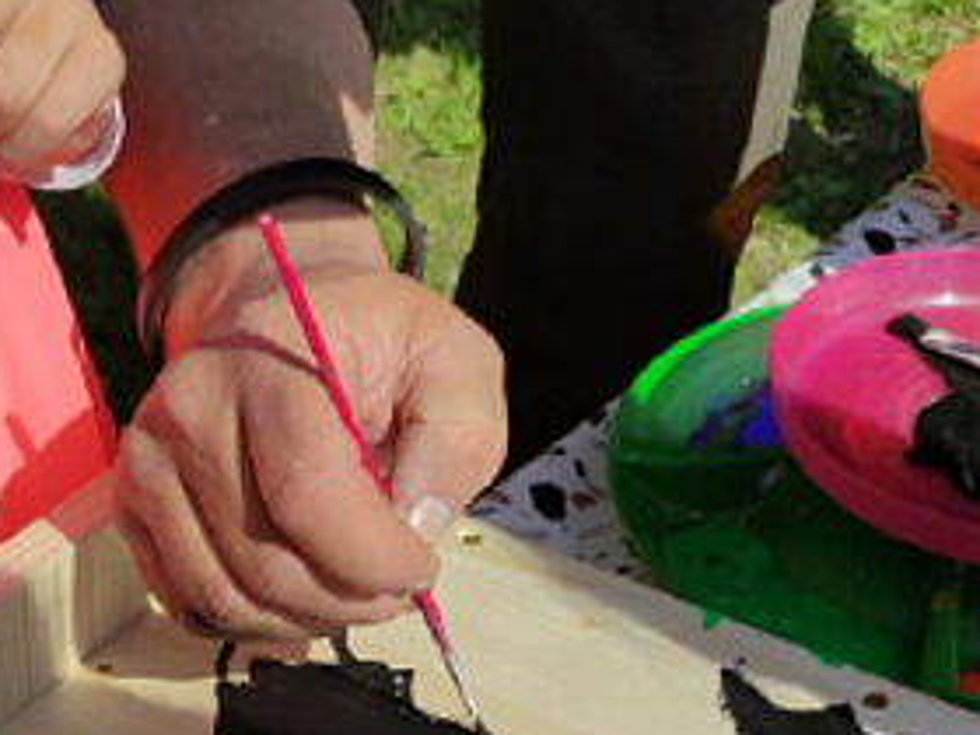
Does the black wristband near (257, 201) measure less than 20 cm from side to side? Reply YES or NO. -> YES
depth of the black wristband near (257, 201) -> About 96.0 cm
